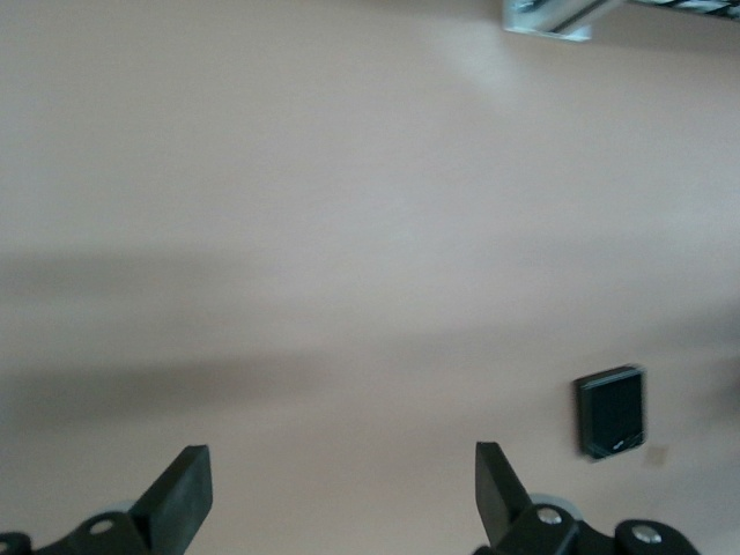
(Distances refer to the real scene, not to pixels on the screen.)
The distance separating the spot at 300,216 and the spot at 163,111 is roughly 12 centimeters.
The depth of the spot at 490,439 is 42 centimeters.
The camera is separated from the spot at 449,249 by 39 centimeters.
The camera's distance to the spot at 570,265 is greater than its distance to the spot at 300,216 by 7 centimeters.
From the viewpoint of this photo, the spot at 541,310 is 42 centimeters away.
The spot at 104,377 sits 32 centimeters from the camera.
